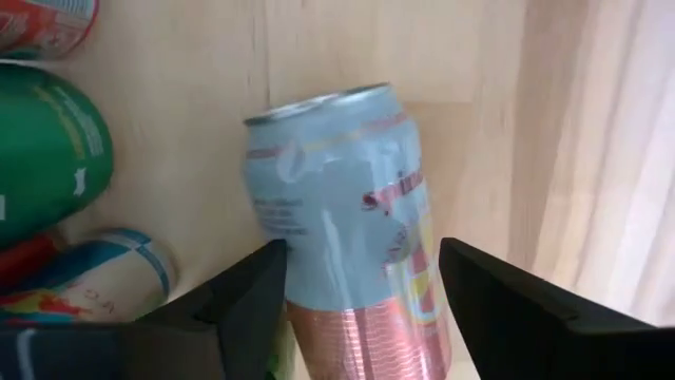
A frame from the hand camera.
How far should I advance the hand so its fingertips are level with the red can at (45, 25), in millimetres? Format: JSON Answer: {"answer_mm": 45}
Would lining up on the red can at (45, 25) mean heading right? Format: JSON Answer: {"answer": false}
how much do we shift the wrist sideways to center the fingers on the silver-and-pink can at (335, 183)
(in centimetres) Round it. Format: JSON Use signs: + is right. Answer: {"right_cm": -1}
